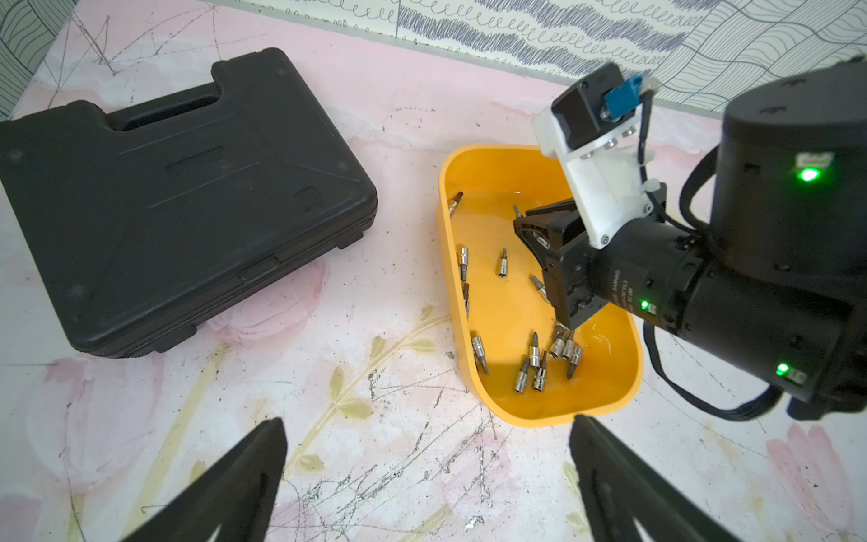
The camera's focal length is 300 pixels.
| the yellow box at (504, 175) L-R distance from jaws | Right 8.7 centimeters |
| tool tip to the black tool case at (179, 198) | 25.1 centimeters |
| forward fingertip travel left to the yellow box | 29.0 centimeters |
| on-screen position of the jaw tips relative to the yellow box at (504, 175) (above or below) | Below |
